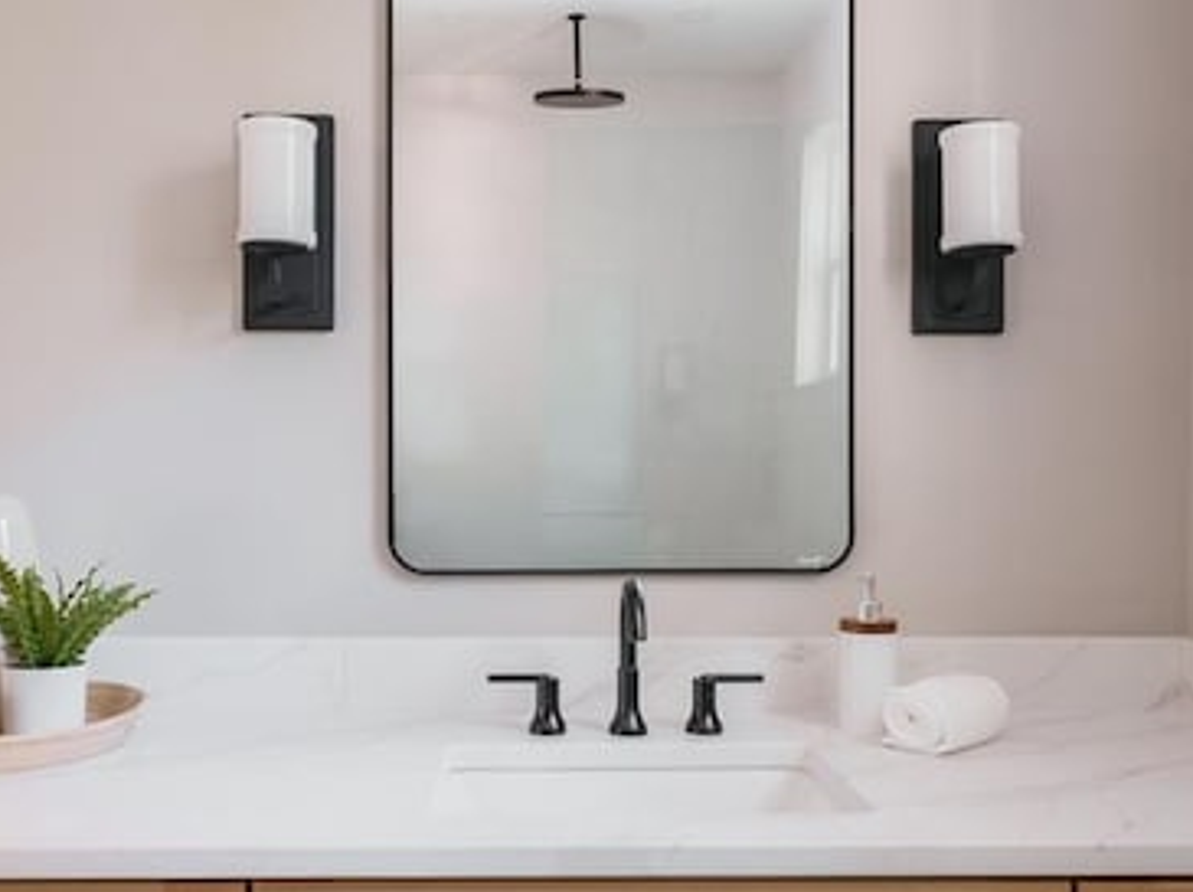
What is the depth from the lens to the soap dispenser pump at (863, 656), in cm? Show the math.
Edge pixels: (867, 573), (867, 738)
Physical span across the line of sight ≈ 21.2 cm
Span in the image = 738 − 573 = 165 px
Focal length ≈ 1310 px
Distance = focal length × physical span / span in the image = 1310 × 21.2 / 165 = 168.3 cm
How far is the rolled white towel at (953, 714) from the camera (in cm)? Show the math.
Edge pixels: (881, 721), (1010, 708)
Physical span across the line of sight ≈ 15.8 cm
Span in the image = √((1010 − 881)² + (721 − 708)²) = 130 px
Distance = focal length × physical span / span in the image = 1310 × 15.8 / 130 = 159.2 cm
